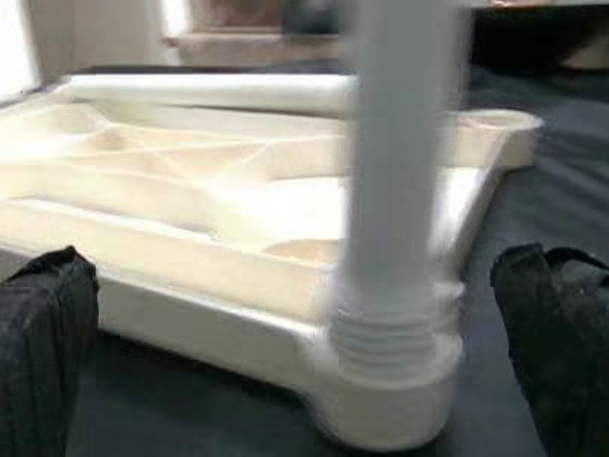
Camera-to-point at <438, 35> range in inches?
7.0 inches
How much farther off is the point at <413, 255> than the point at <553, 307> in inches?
4.8 inches
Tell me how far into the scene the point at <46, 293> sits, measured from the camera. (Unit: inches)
3.2 inches
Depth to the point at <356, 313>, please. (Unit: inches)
8.6 inches
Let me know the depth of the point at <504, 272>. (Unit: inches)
4.1 inches
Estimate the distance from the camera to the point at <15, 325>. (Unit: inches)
2.9 inches
